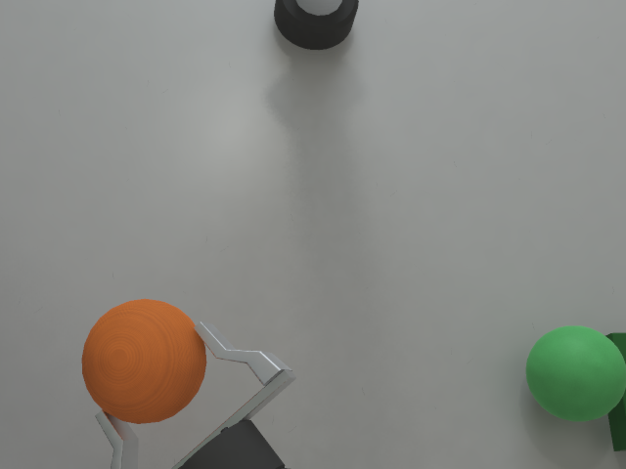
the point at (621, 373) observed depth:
60.0cm
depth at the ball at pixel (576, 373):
59.2cm
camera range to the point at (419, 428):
63.2cm
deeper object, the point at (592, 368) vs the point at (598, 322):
the point at (598, 322)
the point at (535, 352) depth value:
62.1cm
